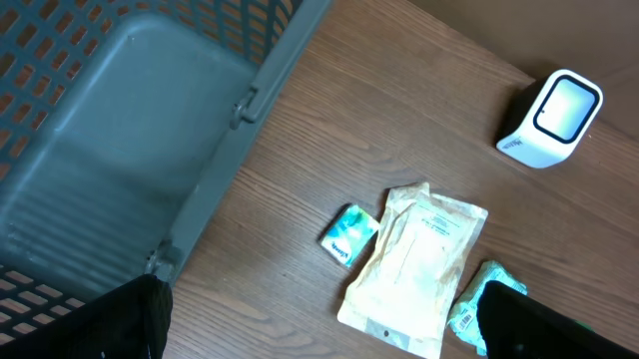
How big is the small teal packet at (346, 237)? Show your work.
Actual size ≈ 7.3 cm
Endpoints: (333, 256), (365, 213)
Size in pixels = √((365 − 333)² + (256 − 213)²) = 54 px
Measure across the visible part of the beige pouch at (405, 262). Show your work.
Actual size ≈ 12.4 cm
Endpoints: (375, 250), (456, 282)
Size in pixels = √((456 − 375)² + (282 − 250)²) = 87 px
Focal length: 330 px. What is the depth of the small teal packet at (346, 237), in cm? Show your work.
Depth = focal length × actual size / size in pixels = 330 × 7.3 / 54 = 44.6 cm
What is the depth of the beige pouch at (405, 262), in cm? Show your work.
Depth = focal length × actual size / size in pixels = 330 × 12.4 / 87 = 47.0 cm
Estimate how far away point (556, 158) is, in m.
0.47
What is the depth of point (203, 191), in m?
0.18
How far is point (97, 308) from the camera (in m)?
0.07
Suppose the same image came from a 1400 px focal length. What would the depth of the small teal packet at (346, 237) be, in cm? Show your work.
Depth = focal length × actual size / size in pixels = 1400 × 7.3 / 54 = 189.3 cm
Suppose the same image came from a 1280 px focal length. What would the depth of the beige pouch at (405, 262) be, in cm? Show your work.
Depth = focal length × actual size / size in pixels = 1280 × 12.4 / 87 = 182.4 cm
